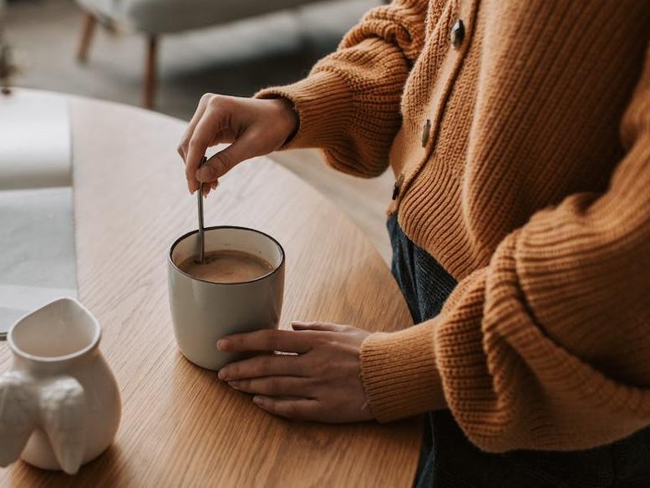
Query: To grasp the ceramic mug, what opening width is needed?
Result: Around 9.2 centimetres.
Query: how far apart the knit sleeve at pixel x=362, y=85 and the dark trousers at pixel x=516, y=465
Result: Around 35.9 centimetres.
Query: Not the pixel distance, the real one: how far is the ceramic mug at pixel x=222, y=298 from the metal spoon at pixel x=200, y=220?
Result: Around 7.0 centimetres.
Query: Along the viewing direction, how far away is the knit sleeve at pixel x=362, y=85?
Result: Around 115.8 centimetres.
